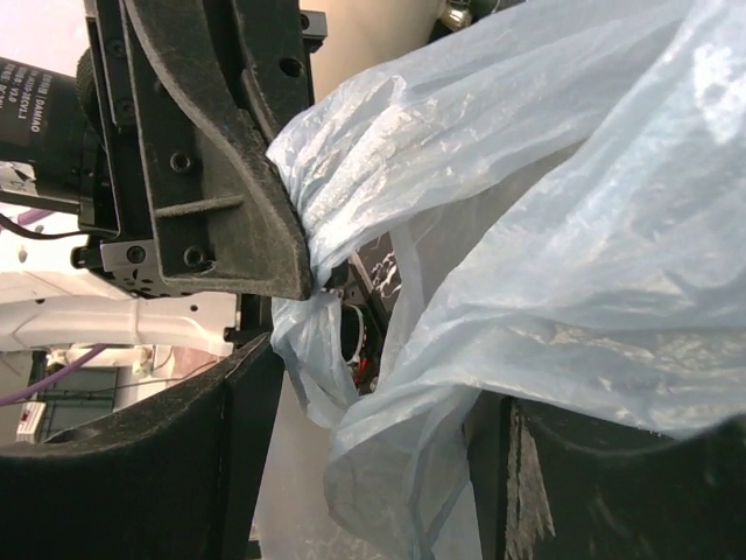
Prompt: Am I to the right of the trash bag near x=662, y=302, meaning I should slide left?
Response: No.

